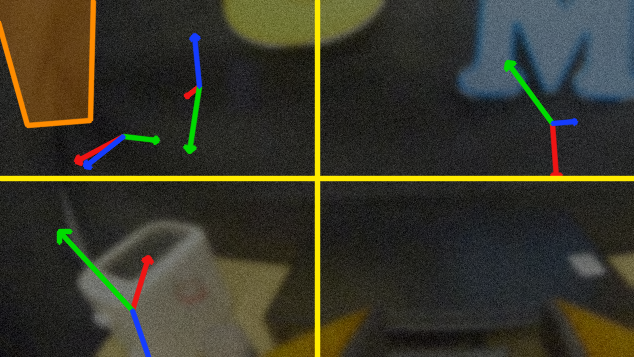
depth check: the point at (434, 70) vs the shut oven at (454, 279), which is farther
the point at (434, 70)
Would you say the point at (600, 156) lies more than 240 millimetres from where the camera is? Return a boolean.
true
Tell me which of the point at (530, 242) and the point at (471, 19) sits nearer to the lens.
the point at (530, 242)
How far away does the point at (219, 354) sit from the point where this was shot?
324 millimetres
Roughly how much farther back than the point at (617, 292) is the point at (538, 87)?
263 millimetres
